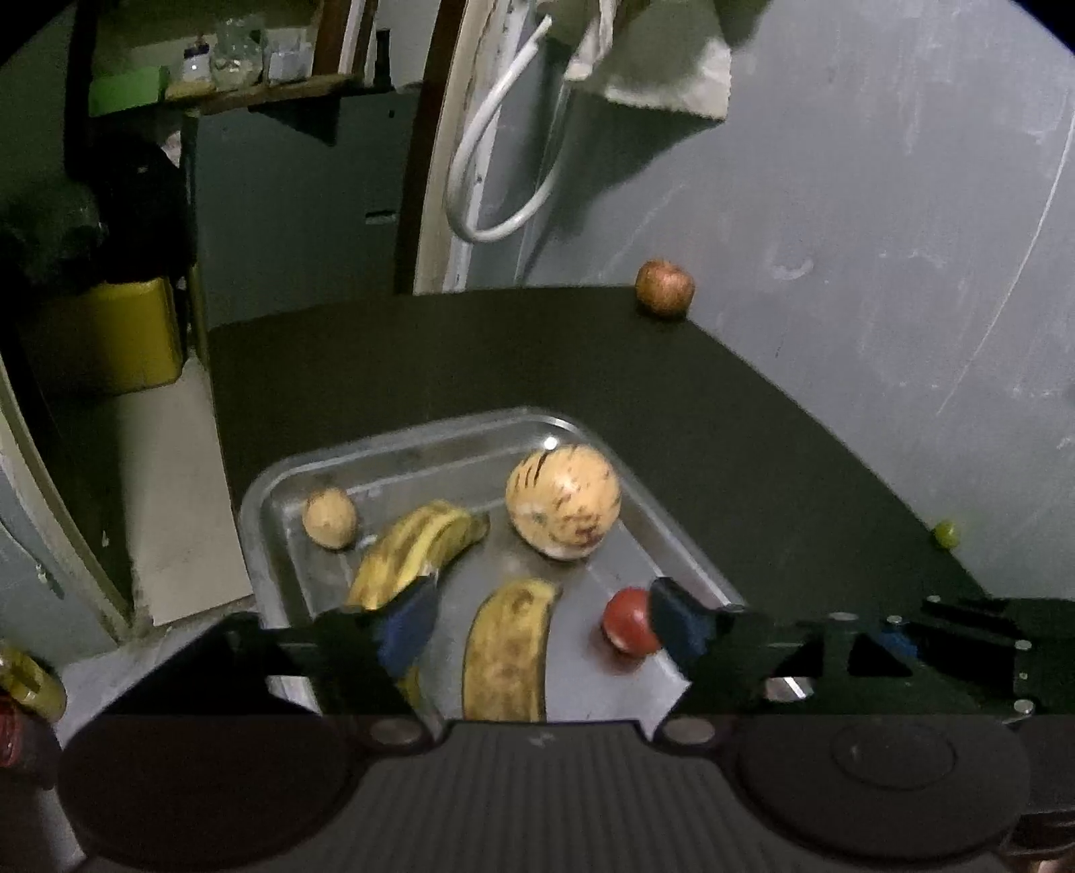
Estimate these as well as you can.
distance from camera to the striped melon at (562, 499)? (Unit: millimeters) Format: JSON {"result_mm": 219}
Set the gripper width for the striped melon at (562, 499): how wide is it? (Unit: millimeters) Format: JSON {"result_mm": 56}
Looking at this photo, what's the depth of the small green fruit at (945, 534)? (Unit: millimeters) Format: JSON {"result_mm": 341}
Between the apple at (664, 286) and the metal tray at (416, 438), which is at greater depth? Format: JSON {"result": "apple"}
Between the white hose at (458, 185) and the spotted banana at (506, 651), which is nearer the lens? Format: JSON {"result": "spotted banana"}
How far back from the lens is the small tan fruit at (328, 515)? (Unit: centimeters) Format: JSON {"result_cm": 20.3}
